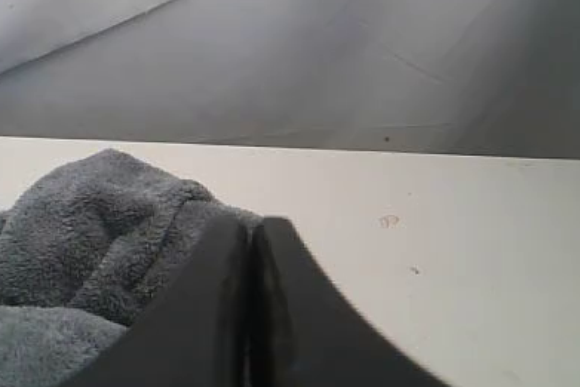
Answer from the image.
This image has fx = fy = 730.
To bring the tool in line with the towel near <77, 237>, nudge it left.
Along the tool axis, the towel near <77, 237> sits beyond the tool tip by 0.275 m.
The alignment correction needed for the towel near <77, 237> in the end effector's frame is 0.093 m to the left and 0.149 m down.
